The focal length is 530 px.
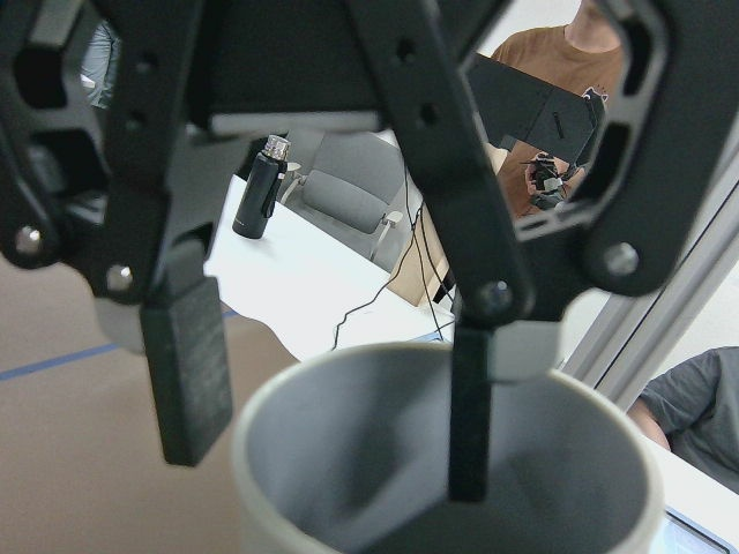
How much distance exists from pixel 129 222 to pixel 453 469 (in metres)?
0.08

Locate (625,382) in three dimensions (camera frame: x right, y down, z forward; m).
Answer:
(0.214, 0.091, 0.450)

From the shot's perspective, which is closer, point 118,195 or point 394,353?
point 118,195

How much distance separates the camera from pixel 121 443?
44.2 centimetres

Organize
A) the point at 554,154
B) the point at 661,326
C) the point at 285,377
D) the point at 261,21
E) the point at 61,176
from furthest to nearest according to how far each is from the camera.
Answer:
1. the point at 554,154
2. the point at 661,326
3. the point at 285,377
4. the point at 61,176
5. the point at 261,21

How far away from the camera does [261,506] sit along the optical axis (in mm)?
96

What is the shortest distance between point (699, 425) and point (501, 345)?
4.646 ft

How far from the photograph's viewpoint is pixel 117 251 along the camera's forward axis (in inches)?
4.17

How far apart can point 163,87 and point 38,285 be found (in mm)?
591

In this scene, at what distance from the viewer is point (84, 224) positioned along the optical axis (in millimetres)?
109

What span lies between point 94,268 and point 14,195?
0.069ft

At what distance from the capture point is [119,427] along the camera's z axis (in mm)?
455

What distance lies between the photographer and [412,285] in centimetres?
123.0

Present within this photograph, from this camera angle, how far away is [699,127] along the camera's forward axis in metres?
0.08

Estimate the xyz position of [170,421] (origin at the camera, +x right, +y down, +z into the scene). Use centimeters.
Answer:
(-4.6, 3.3, 12.2)

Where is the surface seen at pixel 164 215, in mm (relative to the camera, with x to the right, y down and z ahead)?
(-39, -11, 102)

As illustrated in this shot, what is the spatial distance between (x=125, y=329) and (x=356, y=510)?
8.1cm

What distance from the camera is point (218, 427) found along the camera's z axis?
137mm

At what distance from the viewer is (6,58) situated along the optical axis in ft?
0.33

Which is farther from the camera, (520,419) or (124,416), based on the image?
(124,416)

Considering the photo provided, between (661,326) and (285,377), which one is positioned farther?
(661,326)

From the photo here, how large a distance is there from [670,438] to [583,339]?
106.1 cm

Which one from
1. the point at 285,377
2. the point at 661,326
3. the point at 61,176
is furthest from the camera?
the point at 661,326
